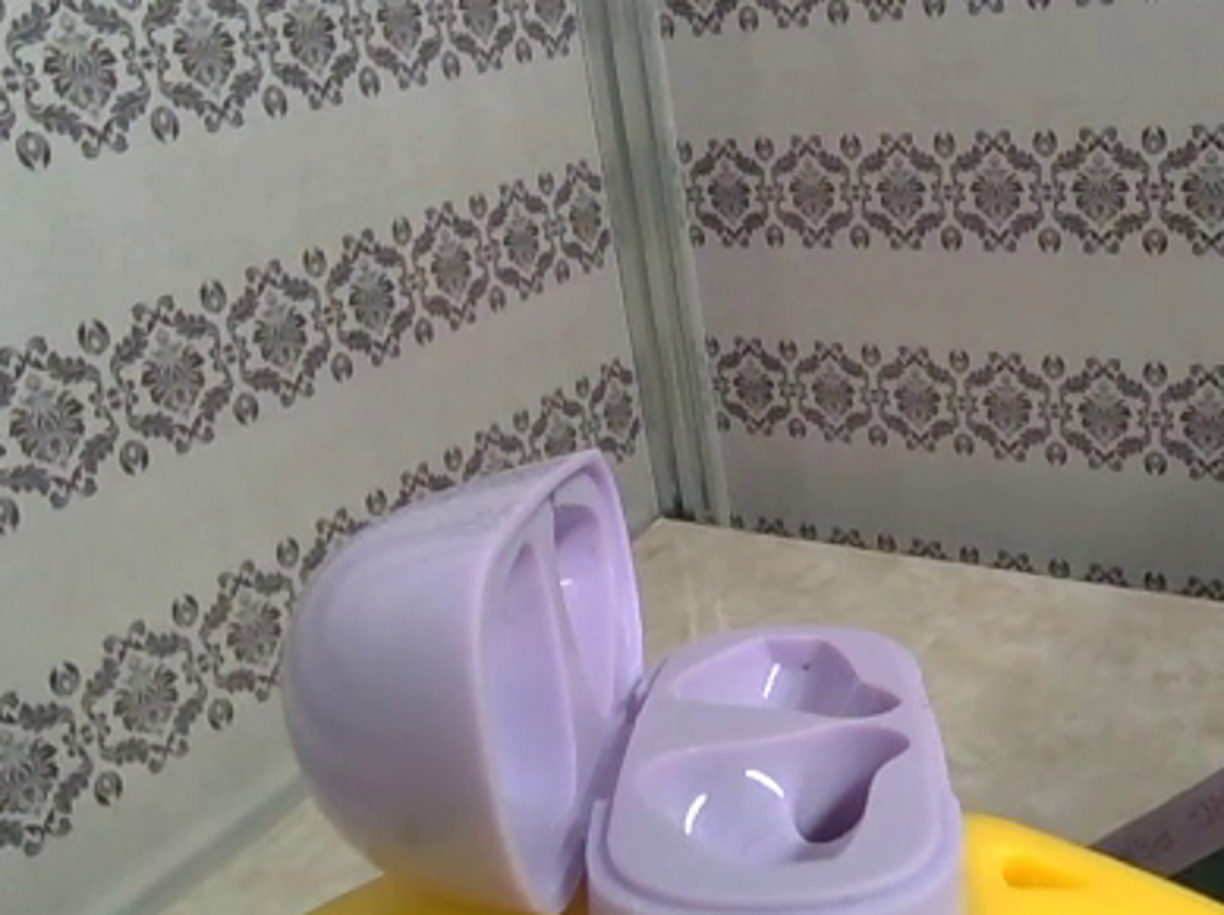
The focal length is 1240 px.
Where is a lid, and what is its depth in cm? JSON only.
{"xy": [464, 649], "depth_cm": 5.9}
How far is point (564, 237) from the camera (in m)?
0.774
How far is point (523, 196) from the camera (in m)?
0.739
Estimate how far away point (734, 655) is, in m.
0.090
